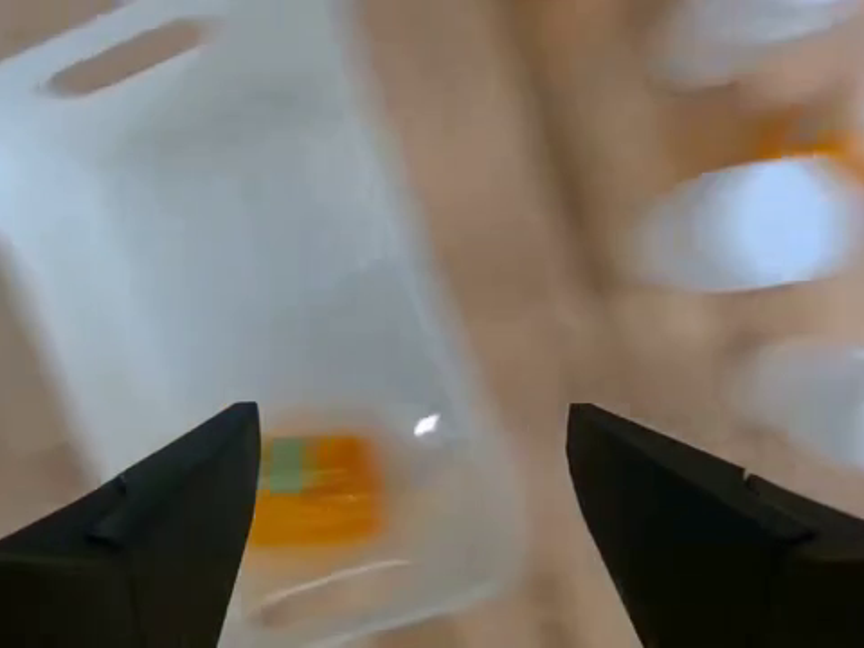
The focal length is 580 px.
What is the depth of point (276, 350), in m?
0.254
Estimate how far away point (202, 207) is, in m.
0.251
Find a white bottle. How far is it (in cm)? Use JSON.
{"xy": [755, 227], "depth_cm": 18.8}
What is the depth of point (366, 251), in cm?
24.8
